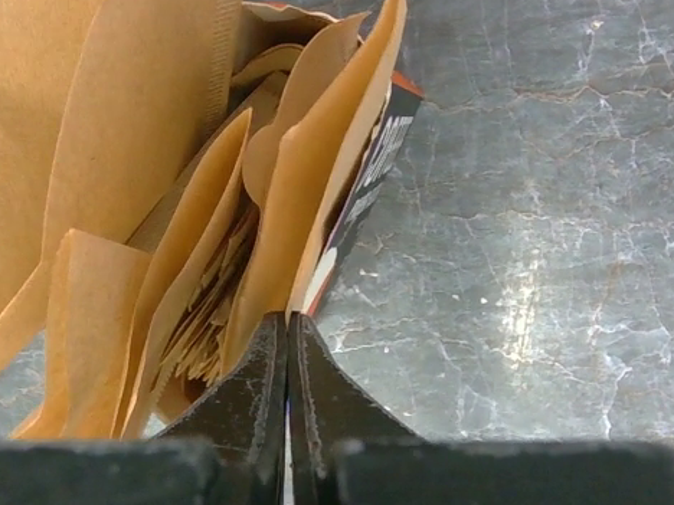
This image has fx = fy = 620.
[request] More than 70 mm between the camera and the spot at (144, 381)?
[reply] Yep
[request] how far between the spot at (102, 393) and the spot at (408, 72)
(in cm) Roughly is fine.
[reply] 22 cm
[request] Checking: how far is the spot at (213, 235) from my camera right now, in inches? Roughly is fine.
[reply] 5 in
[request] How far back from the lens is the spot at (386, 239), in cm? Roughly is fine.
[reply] 31 cm
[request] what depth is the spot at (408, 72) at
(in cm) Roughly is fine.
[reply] 29 cm
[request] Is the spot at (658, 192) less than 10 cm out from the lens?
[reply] Nope
